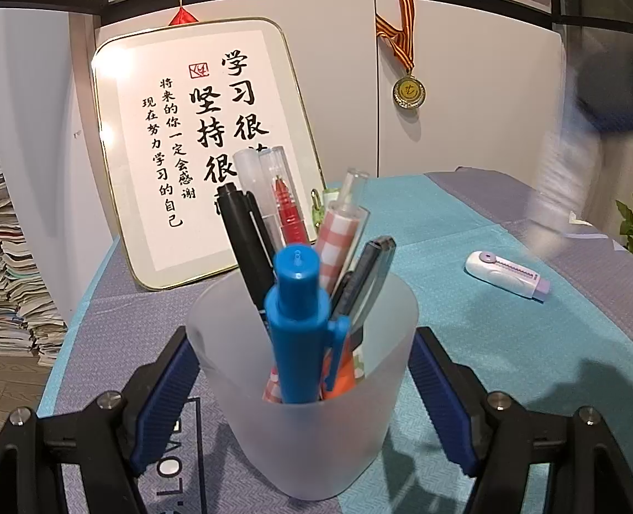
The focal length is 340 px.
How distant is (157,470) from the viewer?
13.4cm

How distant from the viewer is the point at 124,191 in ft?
0.796

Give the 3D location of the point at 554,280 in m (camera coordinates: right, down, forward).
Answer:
(0.215, 0.023, 0.251)

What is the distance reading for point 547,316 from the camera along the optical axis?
0.216m

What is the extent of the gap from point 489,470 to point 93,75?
349 mm

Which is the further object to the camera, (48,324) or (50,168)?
(48,324)

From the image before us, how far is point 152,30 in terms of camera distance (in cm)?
23.5

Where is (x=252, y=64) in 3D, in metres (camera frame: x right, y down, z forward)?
(-0.060, -0.183, 0.281)

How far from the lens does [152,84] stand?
0.798ft

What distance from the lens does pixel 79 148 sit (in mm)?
460

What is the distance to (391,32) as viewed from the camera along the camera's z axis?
0.503m

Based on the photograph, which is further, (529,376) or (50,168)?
(50,168)

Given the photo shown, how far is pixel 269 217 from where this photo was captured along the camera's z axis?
122mm

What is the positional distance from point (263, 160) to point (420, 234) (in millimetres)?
240

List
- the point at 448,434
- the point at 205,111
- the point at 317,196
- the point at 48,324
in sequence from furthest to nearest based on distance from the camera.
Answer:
the point at 48,324
the point at 317,196
the point at 205,111
the point at 448,434

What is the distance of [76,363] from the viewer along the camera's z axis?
189 millimetres

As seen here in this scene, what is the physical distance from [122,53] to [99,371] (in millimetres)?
265

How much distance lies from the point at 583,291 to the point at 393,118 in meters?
0.483

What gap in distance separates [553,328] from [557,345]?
0.019 meters

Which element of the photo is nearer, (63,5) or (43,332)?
(63,5)

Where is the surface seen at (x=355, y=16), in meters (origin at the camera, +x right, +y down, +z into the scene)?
(0.073, -0.425, 0.489)

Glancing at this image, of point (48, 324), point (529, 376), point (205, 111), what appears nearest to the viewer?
point (529, 376)

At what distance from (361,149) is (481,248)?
388 mm
